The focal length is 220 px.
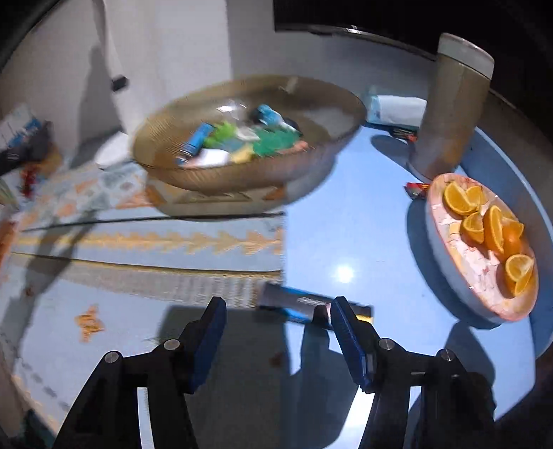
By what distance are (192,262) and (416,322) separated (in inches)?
7.54

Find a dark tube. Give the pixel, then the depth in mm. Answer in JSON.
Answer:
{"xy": [303, 306], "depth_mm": 134}

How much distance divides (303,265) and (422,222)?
13.8 centimetres

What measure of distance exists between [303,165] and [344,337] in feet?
0.41

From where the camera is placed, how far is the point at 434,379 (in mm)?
48

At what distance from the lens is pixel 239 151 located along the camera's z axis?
0.23 metres

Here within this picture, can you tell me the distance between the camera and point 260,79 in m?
0.30

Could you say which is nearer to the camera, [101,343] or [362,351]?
[362,351]

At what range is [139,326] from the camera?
138mm

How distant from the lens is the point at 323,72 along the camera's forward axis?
325mm

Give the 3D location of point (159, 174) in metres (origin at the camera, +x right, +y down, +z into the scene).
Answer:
(-0.097, -0.043, 0.161)

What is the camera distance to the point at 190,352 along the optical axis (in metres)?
0.07

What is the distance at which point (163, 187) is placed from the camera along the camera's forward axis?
244mm

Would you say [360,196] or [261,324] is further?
[360,196]

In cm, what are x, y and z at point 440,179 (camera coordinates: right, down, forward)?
(18.2, -5.5, 19.0)

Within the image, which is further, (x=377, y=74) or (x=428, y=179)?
(x=377, y=74)

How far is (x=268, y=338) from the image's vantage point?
134 mm

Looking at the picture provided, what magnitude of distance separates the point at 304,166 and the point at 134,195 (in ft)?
0.73
